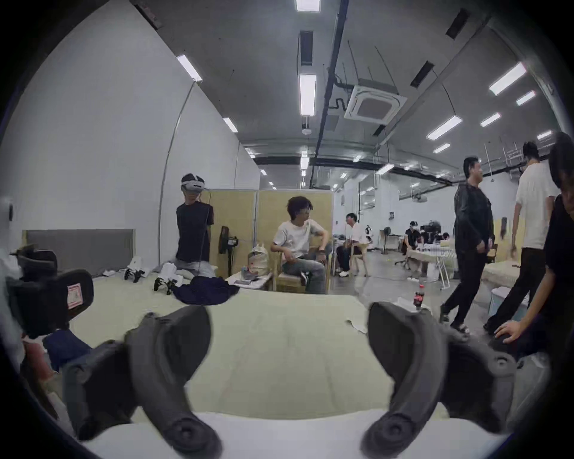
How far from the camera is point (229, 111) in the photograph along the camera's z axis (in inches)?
206.27

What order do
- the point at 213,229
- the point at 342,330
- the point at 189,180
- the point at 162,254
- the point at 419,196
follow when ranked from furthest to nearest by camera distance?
the point at 419,196, the point at 213,229, the point at 162,254, the point at 189,180, the point at 342,330

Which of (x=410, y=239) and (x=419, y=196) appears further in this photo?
(x=419, y=196)

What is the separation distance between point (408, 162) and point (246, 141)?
7886 mm

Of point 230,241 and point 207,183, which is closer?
point 230,241

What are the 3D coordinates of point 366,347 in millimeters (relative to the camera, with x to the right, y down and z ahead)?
(316, 471, 522)

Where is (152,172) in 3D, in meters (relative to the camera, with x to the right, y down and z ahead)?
(-1.500, -0.639, 1.434)

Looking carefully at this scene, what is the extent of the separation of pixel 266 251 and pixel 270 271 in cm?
24.8

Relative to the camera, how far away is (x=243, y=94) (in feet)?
14.165

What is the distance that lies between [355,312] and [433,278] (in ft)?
10.101

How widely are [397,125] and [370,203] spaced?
12.568ft

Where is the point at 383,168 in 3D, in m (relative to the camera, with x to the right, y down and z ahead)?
(3.997, -2.519, 6.016)

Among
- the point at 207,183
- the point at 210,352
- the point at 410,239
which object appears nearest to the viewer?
the point at 210,352

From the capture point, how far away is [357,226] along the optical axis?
3.242 m

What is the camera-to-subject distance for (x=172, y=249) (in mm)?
1888

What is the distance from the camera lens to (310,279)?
58.31 inches

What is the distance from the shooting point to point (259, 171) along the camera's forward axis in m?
6.257

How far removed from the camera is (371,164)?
6.483 m

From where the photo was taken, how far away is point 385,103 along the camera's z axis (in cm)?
225.7

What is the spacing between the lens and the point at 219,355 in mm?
453

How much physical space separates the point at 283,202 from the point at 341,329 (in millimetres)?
1722

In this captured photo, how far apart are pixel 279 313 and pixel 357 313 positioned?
44.4 cm

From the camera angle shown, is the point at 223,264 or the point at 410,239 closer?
the point at 223,264
